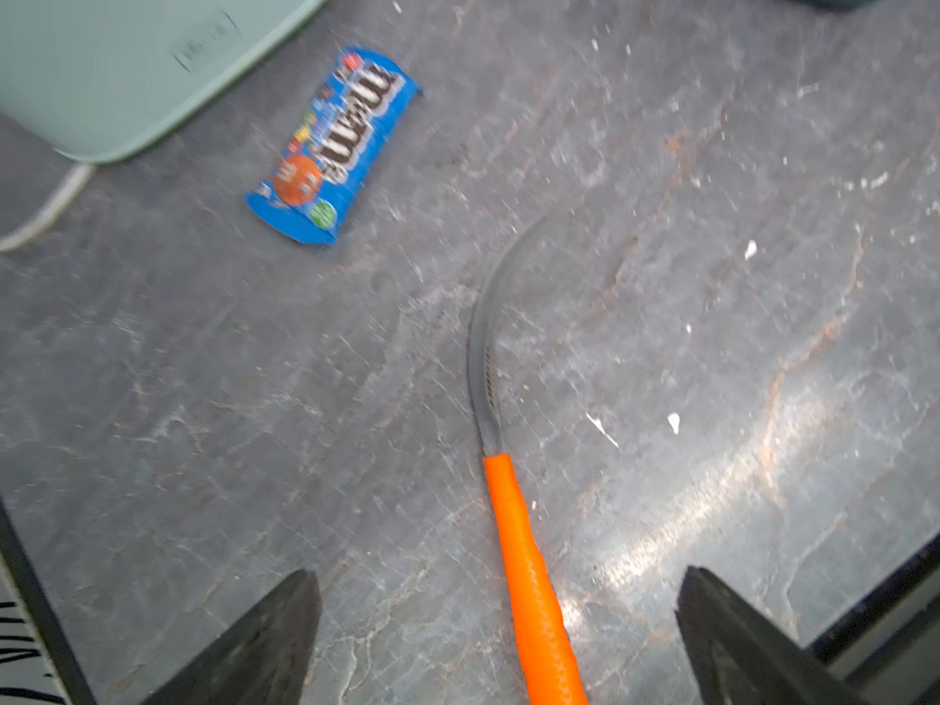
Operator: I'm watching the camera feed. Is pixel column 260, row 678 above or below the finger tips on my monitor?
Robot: below
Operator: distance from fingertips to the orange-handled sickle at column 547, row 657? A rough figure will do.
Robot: about 15 cm
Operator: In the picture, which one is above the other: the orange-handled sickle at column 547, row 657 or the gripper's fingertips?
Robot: the gripper's fingertips
